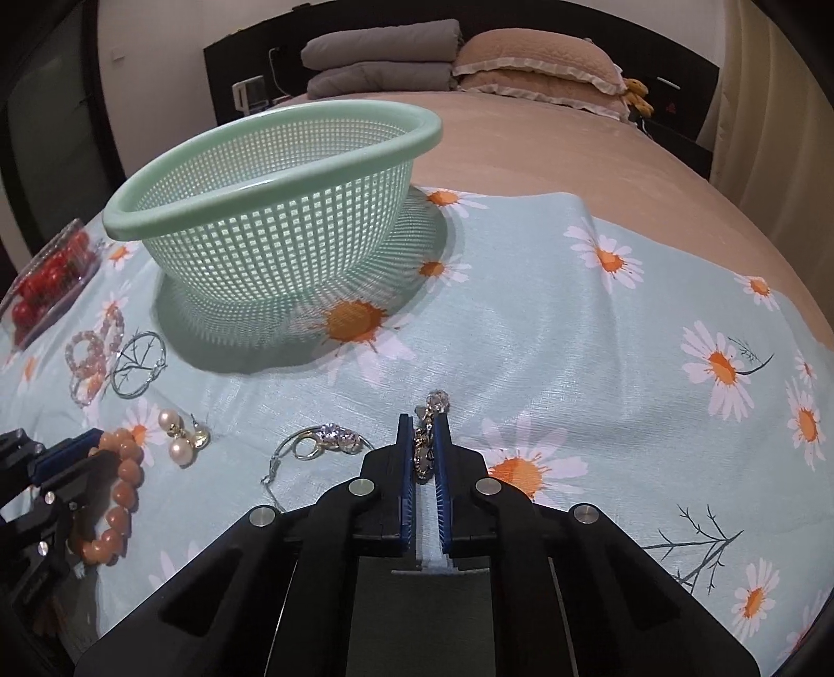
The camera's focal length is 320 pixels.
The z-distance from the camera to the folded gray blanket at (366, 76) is 89.9 centimeters.
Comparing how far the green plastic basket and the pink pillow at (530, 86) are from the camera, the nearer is the green plastic basket.
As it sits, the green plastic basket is 7.7 centimeters tall.
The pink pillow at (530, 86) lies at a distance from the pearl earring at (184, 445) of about 136.3 centimeters.
